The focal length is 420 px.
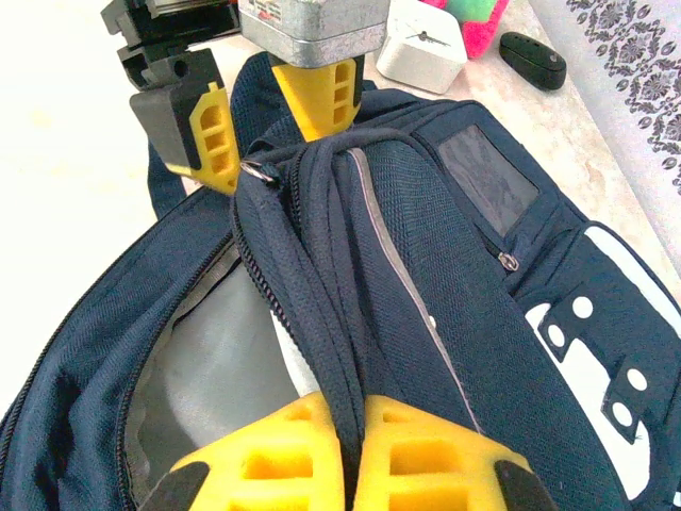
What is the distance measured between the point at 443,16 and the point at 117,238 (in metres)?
0.393

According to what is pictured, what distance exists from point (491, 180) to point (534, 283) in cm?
8.9

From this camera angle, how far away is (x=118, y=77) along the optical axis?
0.313 metres

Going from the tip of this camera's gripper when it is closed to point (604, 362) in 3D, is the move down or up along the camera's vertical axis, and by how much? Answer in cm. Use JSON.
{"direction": "down", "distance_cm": 3.2}

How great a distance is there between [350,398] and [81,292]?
22.5 cm

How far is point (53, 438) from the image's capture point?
5.65 inches

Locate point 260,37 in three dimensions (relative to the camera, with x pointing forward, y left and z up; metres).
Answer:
(0.155, 0.030, 0.083)

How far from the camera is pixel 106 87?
306 mm

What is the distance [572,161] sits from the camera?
48.9cm

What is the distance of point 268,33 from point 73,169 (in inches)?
7.62

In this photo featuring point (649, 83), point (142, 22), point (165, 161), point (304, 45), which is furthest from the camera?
point (649, 83)

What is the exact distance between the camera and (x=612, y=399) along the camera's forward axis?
25.9cm

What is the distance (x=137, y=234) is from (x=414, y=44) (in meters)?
0.312

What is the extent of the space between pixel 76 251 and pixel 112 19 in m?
0.135

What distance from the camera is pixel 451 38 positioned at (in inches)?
17.09

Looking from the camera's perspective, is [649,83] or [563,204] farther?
[649,83]

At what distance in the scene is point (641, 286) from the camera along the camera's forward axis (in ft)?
1.060

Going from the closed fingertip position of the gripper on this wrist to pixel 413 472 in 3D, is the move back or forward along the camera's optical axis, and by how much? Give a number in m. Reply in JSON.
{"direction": "back", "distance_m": 0.021}

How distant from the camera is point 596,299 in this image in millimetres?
298

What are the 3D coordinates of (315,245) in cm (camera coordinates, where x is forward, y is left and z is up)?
(10.4, 0.6, 0.4)

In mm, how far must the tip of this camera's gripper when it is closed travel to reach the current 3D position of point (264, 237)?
45

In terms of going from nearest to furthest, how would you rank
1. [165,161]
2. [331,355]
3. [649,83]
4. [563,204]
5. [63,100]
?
[331,355] < [165,161] < [63,100] < [563,204] < [649,83]

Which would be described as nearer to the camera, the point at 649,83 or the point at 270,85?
the point at 270,85

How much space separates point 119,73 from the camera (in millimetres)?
315

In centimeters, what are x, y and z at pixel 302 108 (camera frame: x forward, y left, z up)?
(23.0, 2.1, 8.4)

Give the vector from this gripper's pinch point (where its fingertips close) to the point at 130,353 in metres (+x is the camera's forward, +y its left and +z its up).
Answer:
(0.064, 0.080, 0.000)

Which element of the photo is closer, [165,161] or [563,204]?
[165,161]
